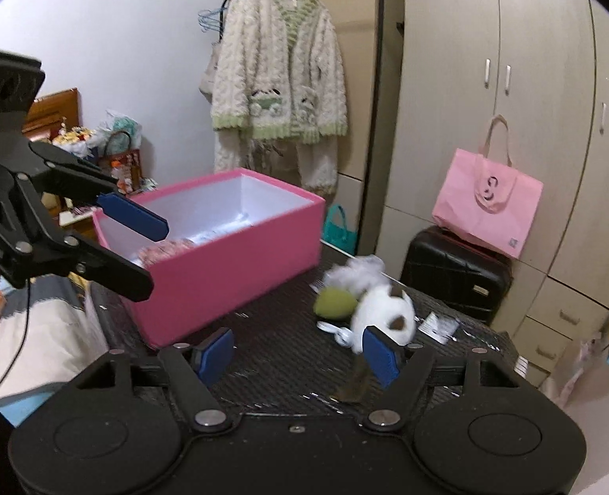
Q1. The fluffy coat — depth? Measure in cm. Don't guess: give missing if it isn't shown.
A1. Roughly 96 centimeters

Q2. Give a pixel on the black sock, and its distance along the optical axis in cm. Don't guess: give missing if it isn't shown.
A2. missing

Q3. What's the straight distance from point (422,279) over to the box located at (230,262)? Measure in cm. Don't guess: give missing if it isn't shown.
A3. Roughly 73 centimeters

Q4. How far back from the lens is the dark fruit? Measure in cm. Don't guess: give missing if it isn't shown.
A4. missing

